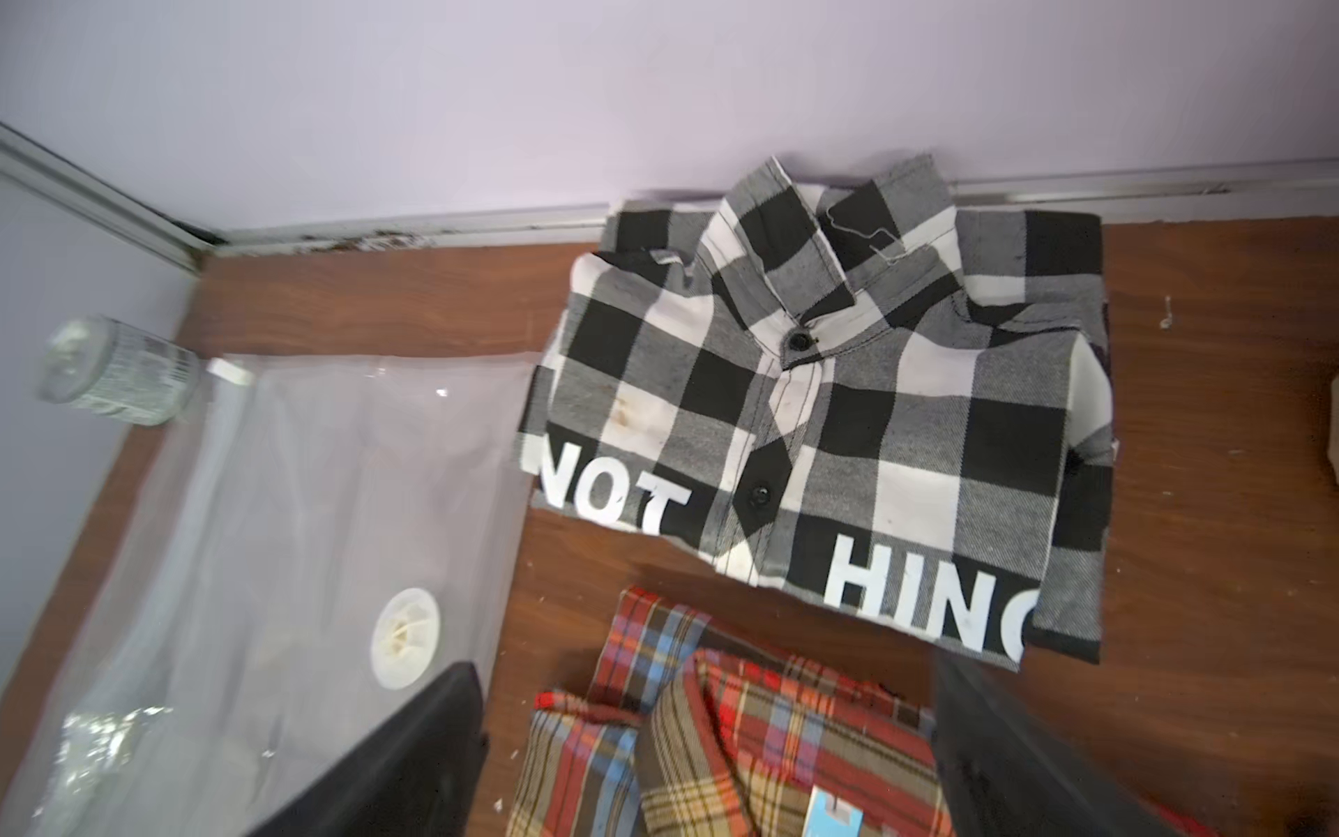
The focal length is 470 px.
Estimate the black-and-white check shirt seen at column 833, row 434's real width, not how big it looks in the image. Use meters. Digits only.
0.308
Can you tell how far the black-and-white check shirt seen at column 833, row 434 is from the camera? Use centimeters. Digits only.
26.3
